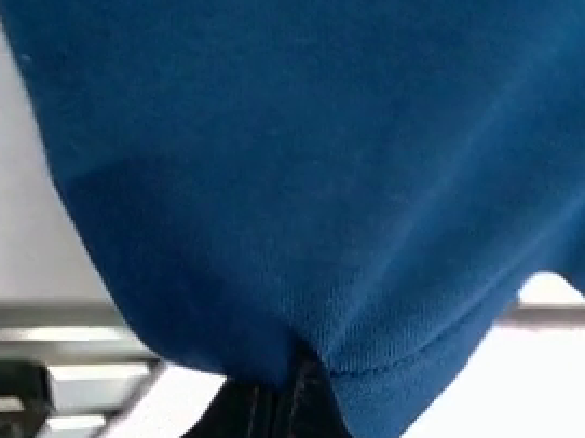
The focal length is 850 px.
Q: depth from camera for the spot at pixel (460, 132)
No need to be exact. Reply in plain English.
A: The distance between the lens and the spot at pixel (460, 132) is 5 inches.
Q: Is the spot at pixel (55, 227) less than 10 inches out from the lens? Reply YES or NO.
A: YES
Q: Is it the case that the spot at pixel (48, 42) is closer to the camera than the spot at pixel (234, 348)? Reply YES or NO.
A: YES
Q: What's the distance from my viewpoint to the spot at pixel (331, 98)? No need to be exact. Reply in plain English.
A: Seen from the camera, the spot at pixel (331, 98) lies at a depth of 5 inches.
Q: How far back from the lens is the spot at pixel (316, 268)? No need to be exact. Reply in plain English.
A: The distance between the lens and the spot at pixel (316, 268) is 5 inches.
